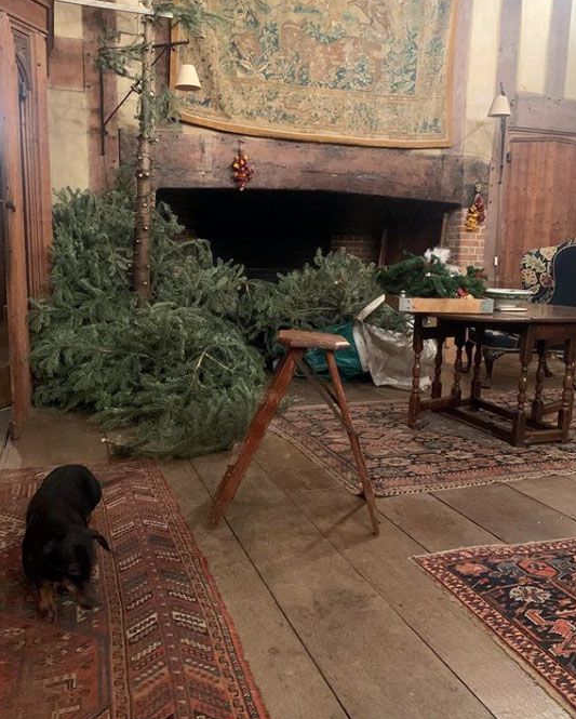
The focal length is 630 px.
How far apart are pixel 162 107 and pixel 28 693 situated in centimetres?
363

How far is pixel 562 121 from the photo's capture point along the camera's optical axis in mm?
6579

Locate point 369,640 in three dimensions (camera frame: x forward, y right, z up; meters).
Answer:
(1.65, 0.21, -0.74)

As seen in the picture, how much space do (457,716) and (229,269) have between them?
11.3 ft

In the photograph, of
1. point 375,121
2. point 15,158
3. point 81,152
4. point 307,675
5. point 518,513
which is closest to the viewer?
point 307,675

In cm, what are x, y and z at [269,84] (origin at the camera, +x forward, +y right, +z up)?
(524, -15, 229)

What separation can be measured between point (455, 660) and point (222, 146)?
448 cm

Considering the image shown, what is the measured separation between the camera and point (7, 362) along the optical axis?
4464mm

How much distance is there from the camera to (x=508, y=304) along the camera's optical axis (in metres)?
3.48

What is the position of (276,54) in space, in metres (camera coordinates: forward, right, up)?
(5.23, -0.10, 2.54)

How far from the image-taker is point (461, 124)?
6071 millimetres

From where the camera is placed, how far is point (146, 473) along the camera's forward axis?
9.21 ft

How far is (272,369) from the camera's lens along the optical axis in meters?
5.16

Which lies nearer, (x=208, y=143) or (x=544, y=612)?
(x=544, y=612)

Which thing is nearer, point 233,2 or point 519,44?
point 233,2

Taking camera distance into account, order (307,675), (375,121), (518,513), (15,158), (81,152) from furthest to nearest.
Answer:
1. (375,121)
2. (81,152)
3. (15,158)
4. (518,513)
5. (307,675)

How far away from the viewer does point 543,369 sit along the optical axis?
148 inches

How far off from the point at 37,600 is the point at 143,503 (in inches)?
28.2

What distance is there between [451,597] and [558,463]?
58.6 inches

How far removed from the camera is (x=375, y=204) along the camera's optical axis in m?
6.81

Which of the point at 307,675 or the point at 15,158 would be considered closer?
the point at 307,675

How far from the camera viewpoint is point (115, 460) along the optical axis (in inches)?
118

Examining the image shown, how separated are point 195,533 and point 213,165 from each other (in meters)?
3.67
